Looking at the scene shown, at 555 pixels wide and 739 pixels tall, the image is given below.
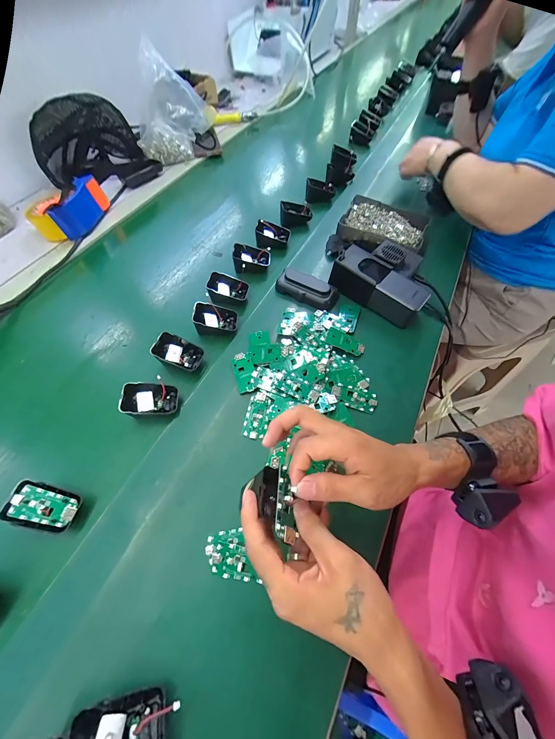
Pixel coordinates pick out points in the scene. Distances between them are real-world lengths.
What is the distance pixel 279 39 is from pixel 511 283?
115.4cm

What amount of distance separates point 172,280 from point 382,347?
0.40 m

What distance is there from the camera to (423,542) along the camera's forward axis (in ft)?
1.19

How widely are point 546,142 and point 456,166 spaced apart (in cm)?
12.2

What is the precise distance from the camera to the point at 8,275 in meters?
0.55

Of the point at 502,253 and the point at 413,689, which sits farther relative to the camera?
the point at 502,253

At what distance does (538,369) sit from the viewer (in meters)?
1.24

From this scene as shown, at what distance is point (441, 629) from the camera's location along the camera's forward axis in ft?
1.04

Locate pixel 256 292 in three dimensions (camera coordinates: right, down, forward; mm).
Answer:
(-40, -143, 525)

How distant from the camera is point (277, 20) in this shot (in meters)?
1.04

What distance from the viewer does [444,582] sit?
13.19 inches

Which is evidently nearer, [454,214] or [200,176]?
[454,214]

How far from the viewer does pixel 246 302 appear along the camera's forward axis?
1.686 feet

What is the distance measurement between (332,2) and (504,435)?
5.980ft

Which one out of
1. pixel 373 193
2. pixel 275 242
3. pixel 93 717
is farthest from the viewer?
pixel 373 193

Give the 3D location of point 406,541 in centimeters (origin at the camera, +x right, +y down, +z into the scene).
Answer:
(17.0, 22.8, 37.3)

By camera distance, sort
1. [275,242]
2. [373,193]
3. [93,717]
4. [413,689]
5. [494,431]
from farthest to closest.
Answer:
[373,193] → [275,242] → [494,431] → [93,717] → [413,689]

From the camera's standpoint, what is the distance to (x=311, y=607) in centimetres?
19.6

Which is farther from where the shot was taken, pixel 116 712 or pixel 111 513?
pixel 111 513

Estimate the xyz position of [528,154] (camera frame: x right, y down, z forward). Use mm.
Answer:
(413, -354, 464)

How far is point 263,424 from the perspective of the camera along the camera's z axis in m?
0.38

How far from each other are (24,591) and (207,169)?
0.92m

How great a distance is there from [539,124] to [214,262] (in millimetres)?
623
